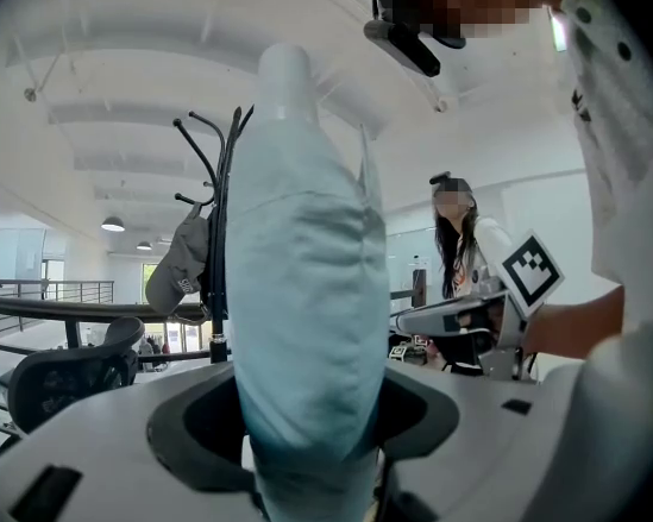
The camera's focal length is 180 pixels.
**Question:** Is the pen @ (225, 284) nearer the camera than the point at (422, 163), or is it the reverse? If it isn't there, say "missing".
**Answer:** missing

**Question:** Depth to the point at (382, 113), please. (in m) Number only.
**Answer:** 2.4

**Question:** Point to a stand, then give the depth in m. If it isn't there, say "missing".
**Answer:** (217, 212), 0.4 m

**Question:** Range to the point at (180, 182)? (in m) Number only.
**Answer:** 3.3

